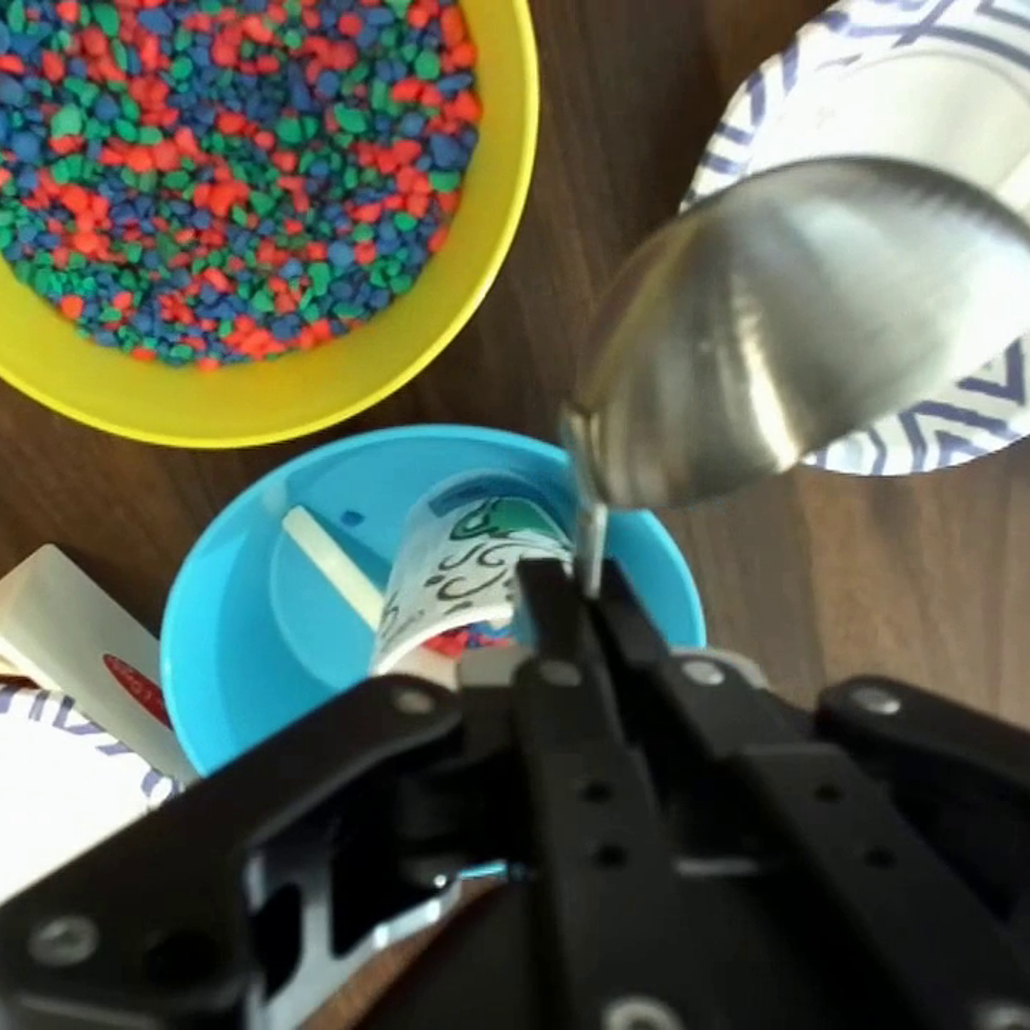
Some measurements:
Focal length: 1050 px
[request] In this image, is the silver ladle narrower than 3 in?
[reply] Yep
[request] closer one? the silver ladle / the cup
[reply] The silver ladle
